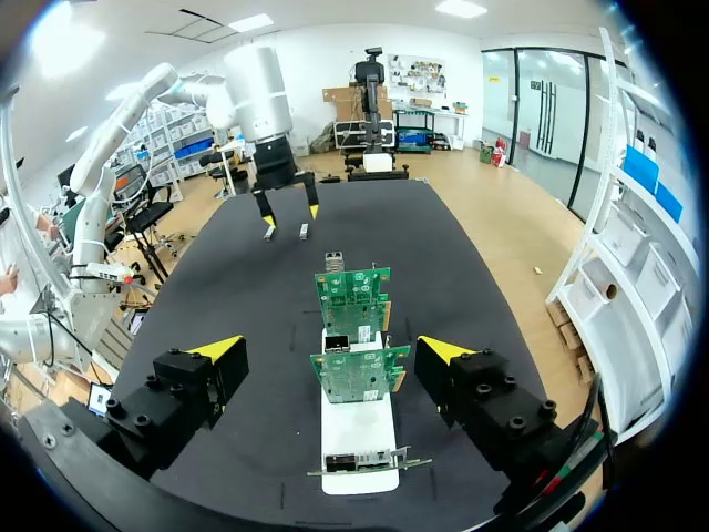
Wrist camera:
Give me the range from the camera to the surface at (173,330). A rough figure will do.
It's roughly 33 centimetres from the lens.

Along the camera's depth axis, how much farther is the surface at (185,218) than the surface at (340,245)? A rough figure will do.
Roughly 199 centimetres farther from the camera.

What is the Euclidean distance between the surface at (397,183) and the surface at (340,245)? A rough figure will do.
Roughly 34 centimetres.

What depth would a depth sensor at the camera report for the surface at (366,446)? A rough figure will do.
The camera is 18 centimetres from the surface at (366,446).

